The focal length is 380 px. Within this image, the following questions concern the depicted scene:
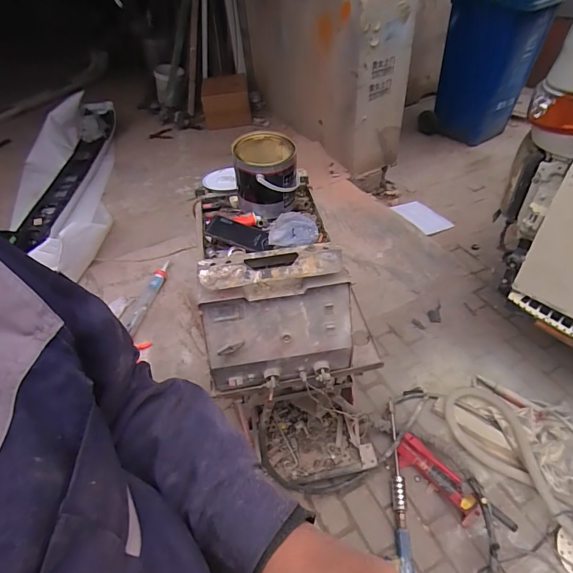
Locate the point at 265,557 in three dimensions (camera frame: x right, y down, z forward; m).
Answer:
(-0.015, 0.202, 0.286)

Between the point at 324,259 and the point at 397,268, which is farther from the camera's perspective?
the point at 397,268

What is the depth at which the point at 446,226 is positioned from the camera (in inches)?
89.56

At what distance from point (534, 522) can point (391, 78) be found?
2053 millimetres

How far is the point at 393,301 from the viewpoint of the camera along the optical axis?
1.91 meters

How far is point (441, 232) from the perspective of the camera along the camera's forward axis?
7.426ft

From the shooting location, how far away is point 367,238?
2.10 metres

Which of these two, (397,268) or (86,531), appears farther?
(397,268)

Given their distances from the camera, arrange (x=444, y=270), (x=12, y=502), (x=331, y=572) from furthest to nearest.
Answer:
(x=444, y=270), (x=331, y=572), (x=12, y=502)

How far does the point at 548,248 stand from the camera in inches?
44.53

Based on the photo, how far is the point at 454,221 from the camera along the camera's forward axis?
2.32m

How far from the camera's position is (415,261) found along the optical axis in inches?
79.86

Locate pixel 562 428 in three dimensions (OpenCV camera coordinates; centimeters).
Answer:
(96.9, 49.8, 134.8)

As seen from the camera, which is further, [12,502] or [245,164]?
[245,164]

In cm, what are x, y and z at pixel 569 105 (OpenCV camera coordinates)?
(66.2, -42.2, 89.8)

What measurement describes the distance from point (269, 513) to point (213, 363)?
607 millimetres

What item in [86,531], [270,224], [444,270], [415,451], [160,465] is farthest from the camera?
[444,270]

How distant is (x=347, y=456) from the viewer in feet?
4.29

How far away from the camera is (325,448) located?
133.9 centimetres

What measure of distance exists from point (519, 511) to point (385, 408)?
519 mm

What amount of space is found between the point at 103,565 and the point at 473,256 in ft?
7.25

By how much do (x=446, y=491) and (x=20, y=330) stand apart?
139.5cm

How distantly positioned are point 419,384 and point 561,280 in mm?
680
